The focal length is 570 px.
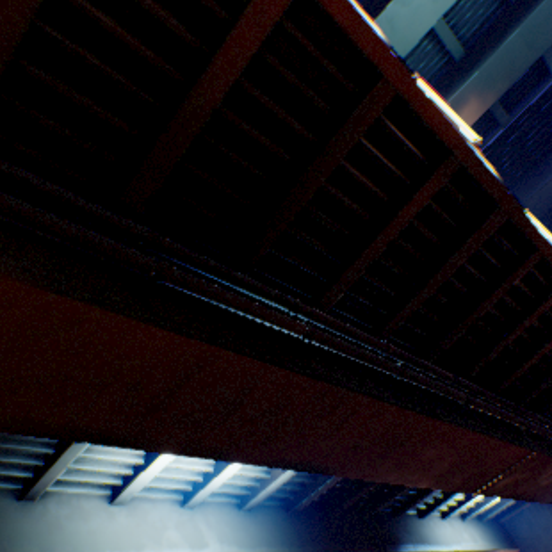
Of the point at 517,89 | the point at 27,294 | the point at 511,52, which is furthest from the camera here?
the point at 517,89

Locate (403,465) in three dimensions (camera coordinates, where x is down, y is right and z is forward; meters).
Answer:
(3.99, 2.67, 11.28)

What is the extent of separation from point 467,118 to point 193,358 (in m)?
23.2

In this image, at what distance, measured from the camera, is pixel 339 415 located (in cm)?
879

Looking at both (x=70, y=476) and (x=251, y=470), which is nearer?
(x=70, y=476)

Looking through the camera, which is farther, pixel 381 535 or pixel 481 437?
pixel 381 535

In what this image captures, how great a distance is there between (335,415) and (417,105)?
15.0 ft

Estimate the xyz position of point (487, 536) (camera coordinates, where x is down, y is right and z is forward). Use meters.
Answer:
(10.75, 8.70, 21.58)

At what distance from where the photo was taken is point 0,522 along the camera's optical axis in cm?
897

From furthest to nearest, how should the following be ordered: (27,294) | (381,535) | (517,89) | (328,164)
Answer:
(517,89)
(381,535)
(328,164)
(27,294)

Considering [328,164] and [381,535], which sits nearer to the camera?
[328,164]

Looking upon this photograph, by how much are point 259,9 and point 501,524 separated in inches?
970

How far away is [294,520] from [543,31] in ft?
72.4

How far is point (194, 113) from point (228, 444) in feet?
15.0

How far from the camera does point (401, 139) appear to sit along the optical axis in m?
7.84

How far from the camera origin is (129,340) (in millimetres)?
6045

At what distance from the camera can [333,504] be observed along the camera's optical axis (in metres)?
15.3

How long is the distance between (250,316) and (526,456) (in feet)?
34.3

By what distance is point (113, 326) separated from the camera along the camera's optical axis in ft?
19.1

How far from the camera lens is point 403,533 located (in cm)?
1727

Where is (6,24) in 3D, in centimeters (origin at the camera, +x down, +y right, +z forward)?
(-197, -216, 512)

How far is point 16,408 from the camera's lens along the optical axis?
614cm

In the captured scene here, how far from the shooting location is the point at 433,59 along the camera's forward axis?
84.2 ft
